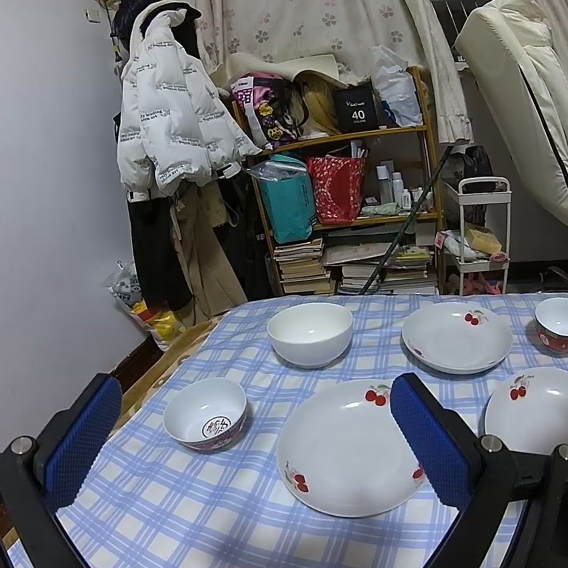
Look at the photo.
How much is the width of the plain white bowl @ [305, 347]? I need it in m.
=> 0.130 metres wide.
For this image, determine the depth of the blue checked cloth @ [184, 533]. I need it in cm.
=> It's about 25.8 centimetres away.
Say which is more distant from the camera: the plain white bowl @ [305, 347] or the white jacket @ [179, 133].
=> It's the white jacket.
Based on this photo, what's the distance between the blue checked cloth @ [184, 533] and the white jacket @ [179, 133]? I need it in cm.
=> 93.9 centimetres
